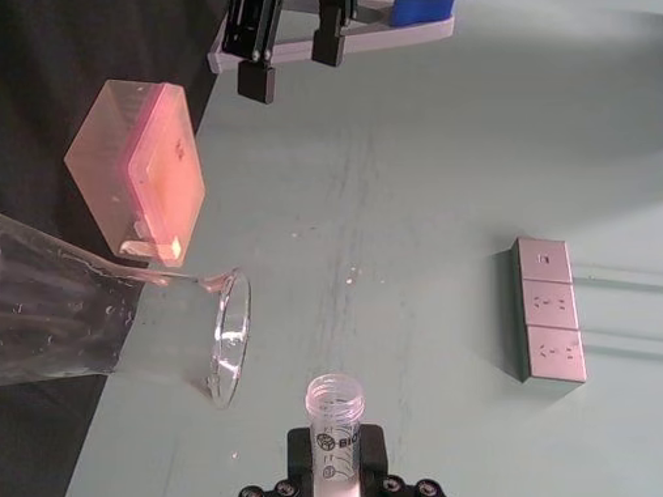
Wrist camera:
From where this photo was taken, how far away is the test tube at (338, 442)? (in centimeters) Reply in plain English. Measured from the camera, the test tube at (338, 442) is 14.5 centimetres away.
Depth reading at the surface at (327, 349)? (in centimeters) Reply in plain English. The surface at (327, 349) has a depth from the camera of 80.4 centimetres.
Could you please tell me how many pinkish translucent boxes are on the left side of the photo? There is one pinkish translucent box.
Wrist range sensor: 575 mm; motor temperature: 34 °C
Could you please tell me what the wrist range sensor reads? The wrist range sensor reads 575 mm.
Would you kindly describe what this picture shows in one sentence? A gripper holds a clear tube over a pale greenish work surface, with a clear glass vessel and a pinkish translucent box on the left and a power outlet block on the right.
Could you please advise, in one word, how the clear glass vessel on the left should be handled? Gently
